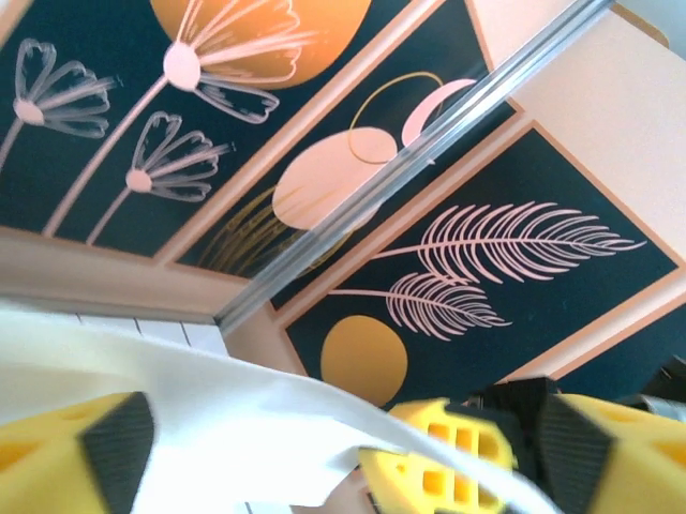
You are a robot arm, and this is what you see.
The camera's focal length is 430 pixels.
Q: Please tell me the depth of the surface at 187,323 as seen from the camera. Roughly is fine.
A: About 83 centimetres.
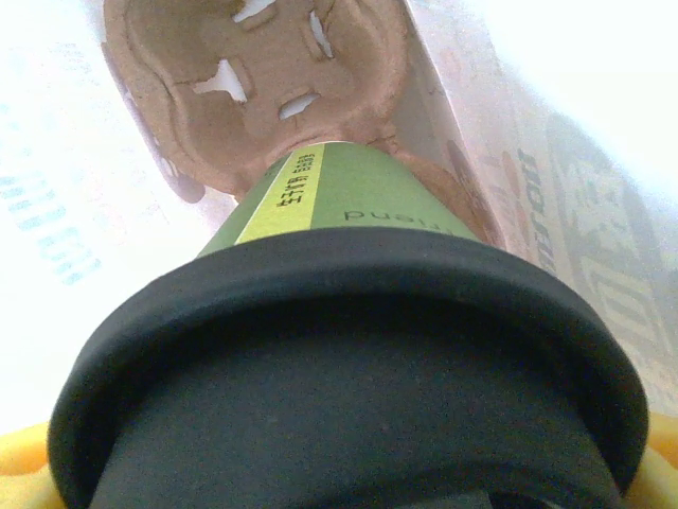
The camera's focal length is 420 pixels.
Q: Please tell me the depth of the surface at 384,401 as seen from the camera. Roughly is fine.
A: About 5 centimetres.
